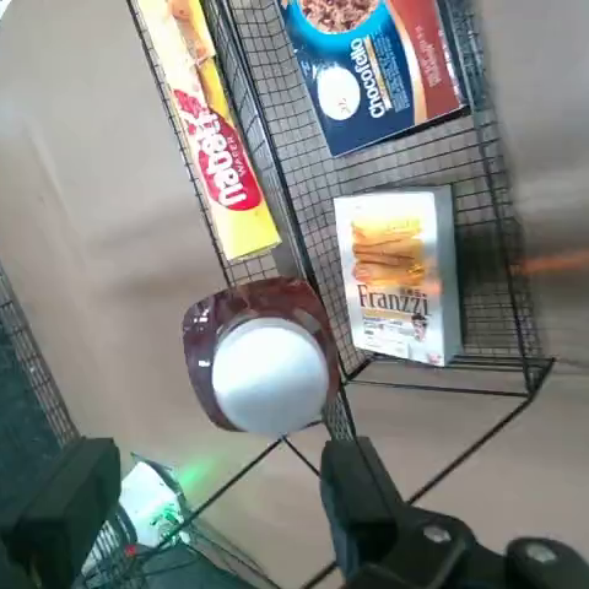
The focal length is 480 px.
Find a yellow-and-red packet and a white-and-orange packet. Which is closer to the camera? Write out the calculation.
Yellow-and-red packet: at (210, 153), depth ~ 28.4 cm
White-and-orange packet: at (398, 276), depth ~ 42.5 cm
Comparison: 28.4 < 42.5
Closer to the camera: yellow-and-red packet
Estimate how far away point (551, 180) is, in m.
0.361
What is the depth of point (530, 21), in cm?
33.3
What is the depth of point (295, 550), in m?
0.824
